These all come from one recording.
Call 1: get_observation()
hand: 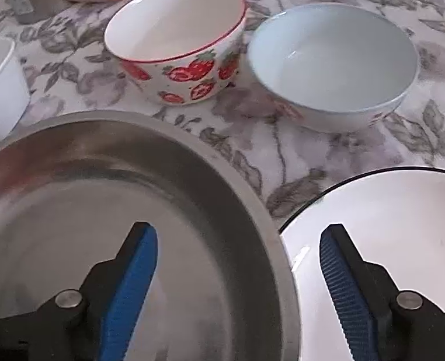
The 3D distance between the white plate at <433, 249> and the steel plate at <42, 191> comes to 0.24 m.
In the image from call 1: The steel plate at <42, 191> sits 0.21 m from the camera.
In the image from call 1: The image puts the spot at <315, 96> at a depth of 0.24 m.
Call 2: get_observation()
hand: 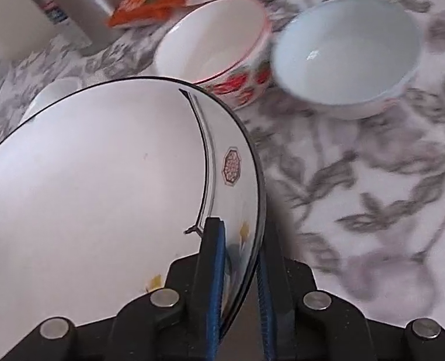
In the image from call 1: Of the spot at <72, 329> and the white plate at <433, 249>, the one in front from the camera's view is the spot at <72, 329>.
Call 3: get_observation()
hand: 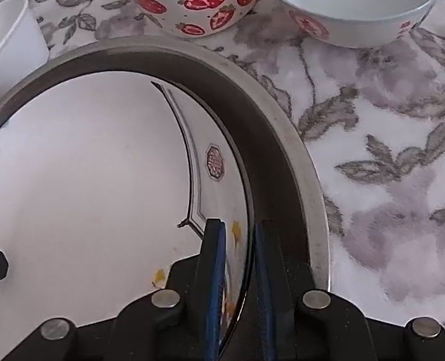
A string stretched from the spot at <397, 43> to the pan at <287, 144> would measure 0.14 m.
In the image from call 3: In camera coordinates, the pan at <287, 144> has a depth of 0.13 m.
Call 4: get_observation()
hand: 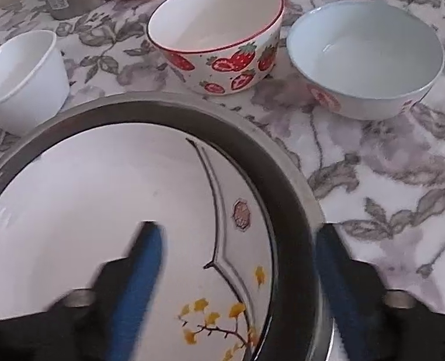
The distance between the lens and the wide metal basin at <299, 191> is 0.16 m.
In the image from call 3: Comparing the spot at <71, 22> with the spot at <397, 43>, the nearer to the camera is the spot at <397, 43>.
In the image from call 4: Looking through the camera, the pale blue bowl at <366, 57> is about 0.25 m away.
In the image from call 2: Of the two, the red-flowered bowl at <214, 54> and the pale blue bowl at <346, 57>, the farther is the red-flowered bowl.
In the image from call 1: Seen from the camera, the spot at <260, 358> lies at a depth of 0.13 m.
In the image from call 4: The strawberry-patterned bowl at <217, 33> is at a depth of 0.32 m.
